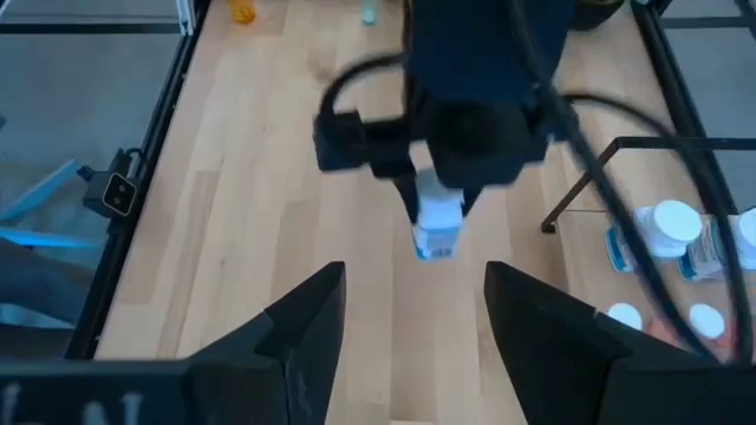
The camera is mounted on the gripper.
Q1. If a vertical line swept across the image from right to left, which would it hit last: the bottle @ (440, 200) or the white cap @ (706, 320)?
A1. the bottle

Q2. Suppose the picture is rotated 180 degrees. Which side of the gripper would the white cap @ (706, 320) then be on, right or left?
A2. left

